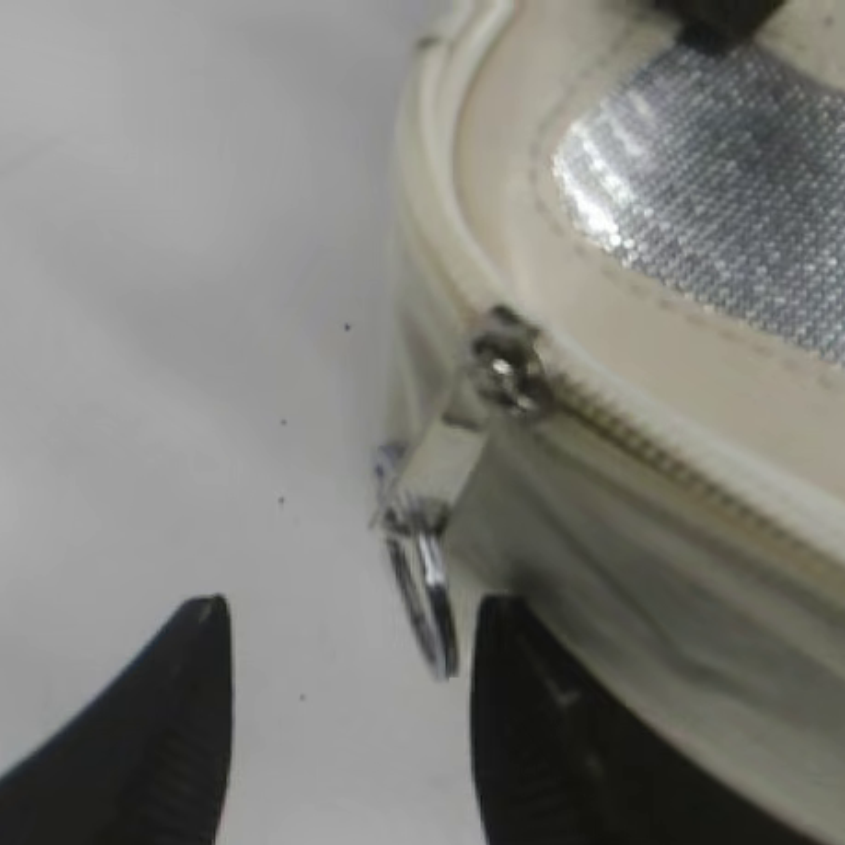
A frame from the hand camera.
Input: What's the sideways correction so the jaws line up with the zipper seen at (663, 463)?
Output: Approximately 2.9 cm right.
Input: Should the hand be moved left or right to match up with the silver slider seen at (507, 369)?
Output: Pretty sure it's right.
